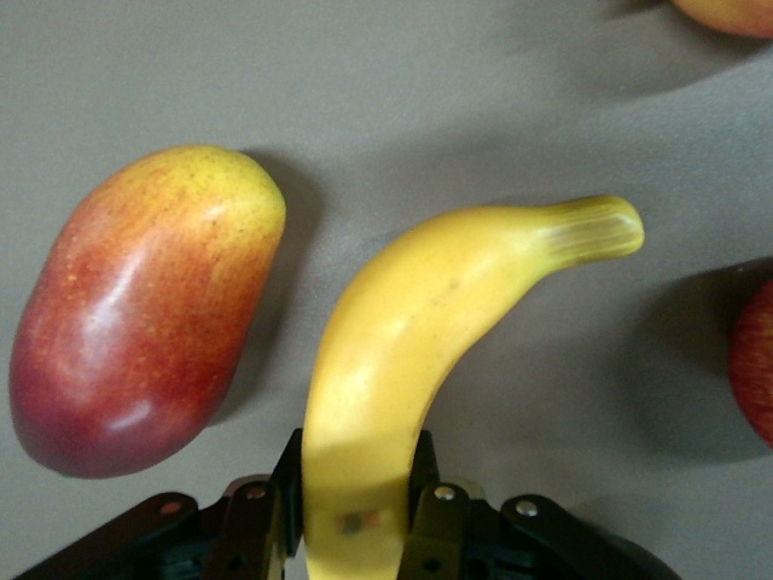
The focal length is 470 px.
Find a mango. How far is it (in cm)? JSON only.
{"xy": [145, 302], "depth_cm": 12.7}
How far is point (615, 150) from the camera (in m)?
0.152
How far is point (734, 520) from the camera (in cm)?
16.9
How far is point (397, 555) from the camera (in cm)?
12.8
